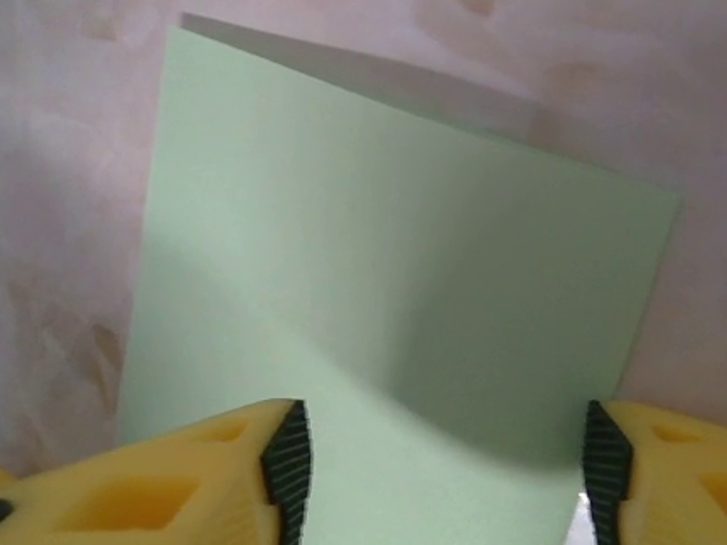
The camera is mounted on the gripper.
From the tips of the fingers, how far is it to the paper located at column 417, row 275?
Around 1.0 in
